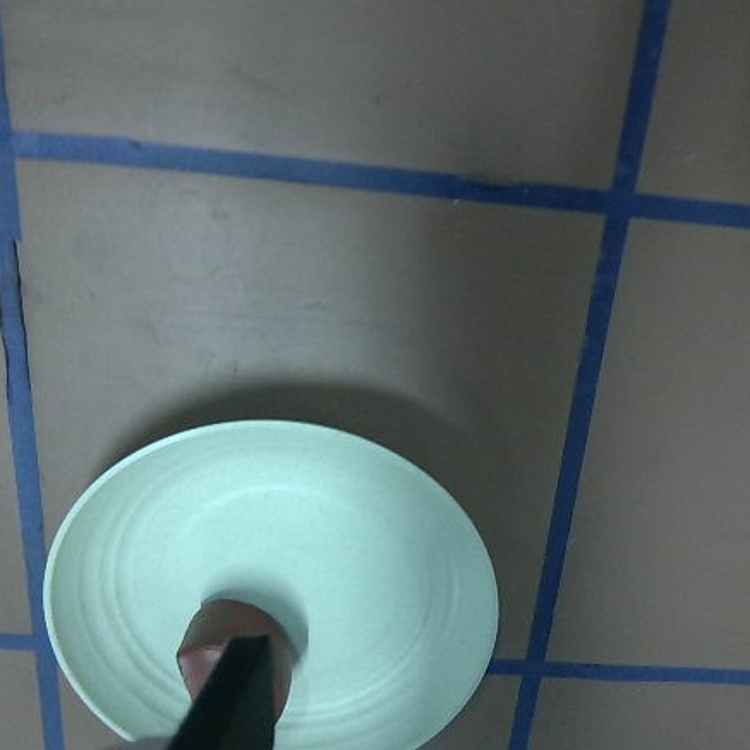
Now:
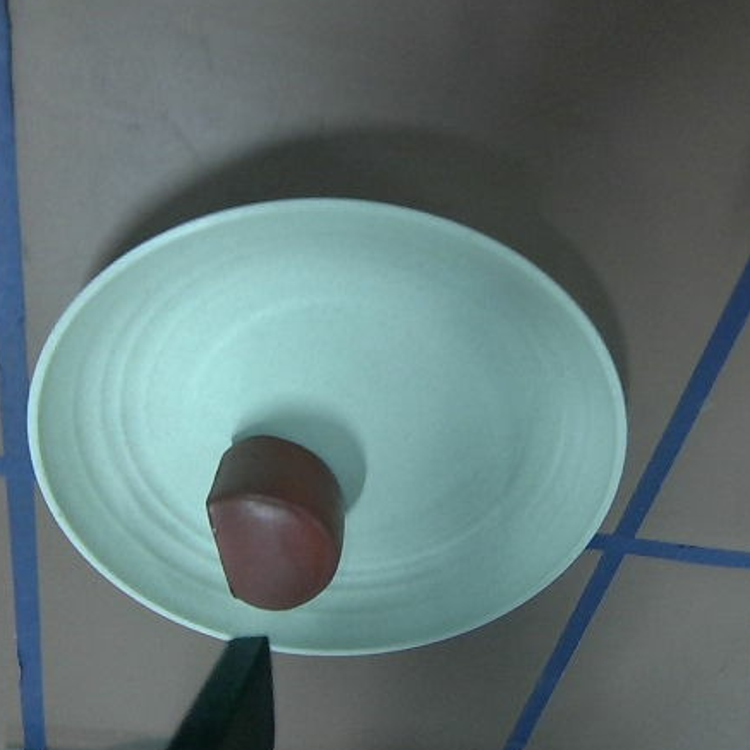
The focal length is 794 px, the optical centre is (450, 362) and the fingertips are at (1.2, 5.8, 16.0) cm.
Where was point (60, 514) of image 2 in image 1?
[71, 674]
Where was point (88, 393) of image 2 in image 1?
[89, 577]
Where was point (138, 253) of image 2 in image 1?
[115, 469]
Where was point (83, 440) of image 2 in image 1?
[87, 614]
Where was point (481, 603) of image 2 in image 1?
[417, 727]
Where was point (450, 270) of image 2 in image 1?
[341, 459]
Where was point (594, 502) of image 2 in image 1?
[487, 629]
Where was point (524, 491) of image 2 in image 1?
[436, 627]
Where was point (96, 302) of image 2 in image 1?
[89, 507]
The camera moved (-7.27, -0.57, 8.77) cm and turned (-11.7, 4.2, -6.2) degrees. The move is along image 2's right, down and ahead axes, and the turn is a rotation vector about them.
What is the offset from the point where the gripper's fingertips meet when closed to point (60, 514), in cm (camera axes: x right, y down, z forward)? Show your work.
In image 1: (71, 674)
Lens distortion: small
With the camera's turn undone = (71, 674) rotated by (11.7, -4.2, 6.2) degrees = (-4, 463)
Shift in x = -4 − 60 = -64 px
Pixels from centre = -4 − 450 = -454 px
Depth = (focal length × move right − pixels from centre × move ahead) ÷ shift = (794 × (-7.27) − (-454) × 8.77) ÷ (-64) = (-5772.38 − (-3981.58)) ÷ (-64) = -1790.8 ÷ (-64) = 28.0 cm
Right of the camera = (x − centre x) × depth ÷ focal length = (60 − 450) × 28.0 ÷ 794 = -13.8 cm
Down from the camera = (y − centre y) × depth ÷ focal length = (514 − 362) × 28.0 ÷ 794 = 5.4 cm
Offset = (right, down, depth) − fingertips = (-13.8, 5.4, 28.0) − (1.2, 5.8, 16.0) = (-15.0, -0.4, 12.0) cm
If I closed now, would that point be between the fingertips? no
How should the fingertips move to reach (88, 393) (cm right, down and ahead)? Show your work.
In image 1: (89, 577)
Lens distortion: small
With the camera's turn undone = (89, 577) rotated by (11.7, -4.2, 6.2) degrees = (15, 372)
Shift in x = 15 − 88 = -73 px
Pixels from centre = 15 − 450 = -435 px
Depth = (focal length × move right − pixels from centre × move ahead) ÷ shift = (794 × (-7.27) − (-435) × 8.77) ÷ (-73) = (-5772.38 − (-3814.95)) ÷ (-73) = -1957.43 ÷ (-73) = 26.8 cm
Right of the camera = (x − centre x) × depth ÷ focal length = (88 − 450) × 26.8 ÷ 794 = -12.2 cm
Down from the camera = (y − centre y) × depth ÷ focal length = (393 − 362) × 26.8 ÷ 794 = 1.0 cm
Offset = (right, down, depth) − fingertips = (-12.2, 1.0, 26.8) − (1.2, 5.8, 16.0) = (-13.4, -4.8, 10.8) cm
If I closed now, would that point be between the fingertips? no
